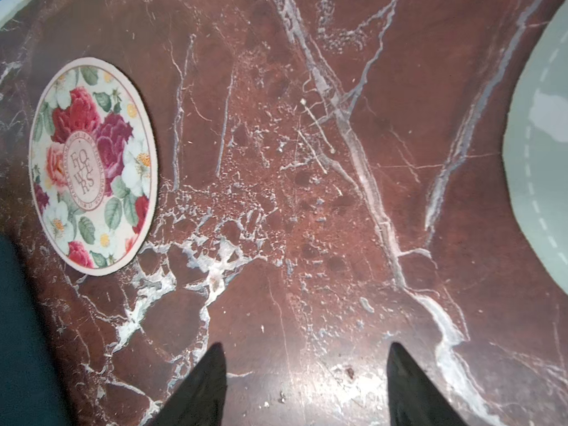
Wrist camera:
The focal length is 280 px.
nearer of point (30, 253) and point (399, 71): point (399, 71)
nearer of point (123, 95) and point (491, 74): point (491, 74)
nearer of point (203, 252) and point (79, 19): point (203, 252)
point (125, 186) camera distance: 24 centimeters
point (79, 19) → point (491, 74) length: 32 centimeters
